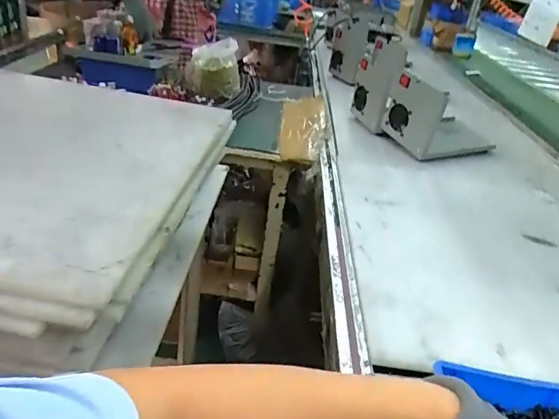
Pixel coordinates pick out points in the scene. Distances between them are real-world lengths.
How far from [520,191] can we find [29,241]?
0.968 m

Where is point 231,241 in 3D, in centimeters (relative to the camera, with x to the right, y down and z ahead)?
(-13.7, 9.2, 133.4)

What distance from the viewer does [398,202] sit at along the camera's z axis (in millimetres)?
890

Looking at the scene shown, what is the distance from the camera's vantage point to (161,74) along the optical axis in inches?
54.52

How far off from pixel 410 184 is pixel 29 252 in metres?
0.742

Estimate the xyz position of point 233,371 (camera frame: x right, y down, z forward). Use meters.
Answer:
(-0.032, 0.115, 0.329)

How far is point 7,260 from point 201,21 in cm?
144.3

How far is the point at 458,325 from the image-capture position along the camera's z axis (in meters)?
0.601

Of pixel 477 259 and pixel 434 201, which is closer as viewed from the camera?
pixel 477 259

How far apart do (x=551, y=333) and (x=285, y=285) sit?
3.193ft

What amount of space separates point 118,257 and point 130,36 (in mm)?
985

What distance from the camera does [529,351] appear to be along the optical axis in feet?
1.928

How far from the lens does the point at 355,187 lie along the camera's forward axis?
0.940 m

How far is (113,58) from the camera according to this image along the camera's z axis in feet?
3.883

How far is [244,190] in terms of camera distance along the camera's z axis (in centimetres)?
151.3

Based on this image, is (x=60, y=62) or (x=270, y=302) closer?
(x=60, y=62)

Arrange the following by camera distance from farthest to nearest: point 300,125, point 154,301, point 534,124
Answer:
point 534,124
point 300,125
point 154,301

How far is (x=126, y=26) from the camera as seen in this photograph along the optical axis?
3.918 feet

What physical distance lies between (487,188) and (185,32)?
4.220 ft

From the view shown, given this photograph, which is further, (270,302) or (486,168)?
(270,302)

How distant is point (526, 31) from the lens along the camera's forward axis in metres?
1.472

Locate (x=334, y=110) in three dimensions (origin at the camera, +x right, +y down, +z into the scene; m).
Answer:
(0.168, -0.304, 1.419)

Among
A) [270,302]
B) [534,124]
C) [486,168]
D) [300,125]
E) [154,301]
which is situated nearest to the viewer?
[154,301]
